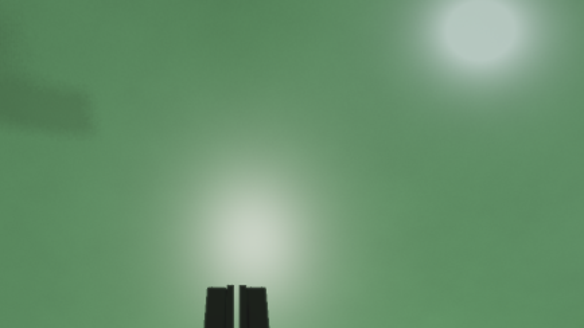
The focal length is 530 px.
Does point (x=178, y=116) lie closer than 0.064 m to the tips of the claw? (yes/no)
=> no
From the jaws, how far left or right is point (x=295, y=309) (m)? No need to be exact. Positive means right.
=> 0.02
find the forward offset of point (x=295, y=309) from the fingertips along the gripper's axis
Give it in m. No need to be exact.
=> 0.09
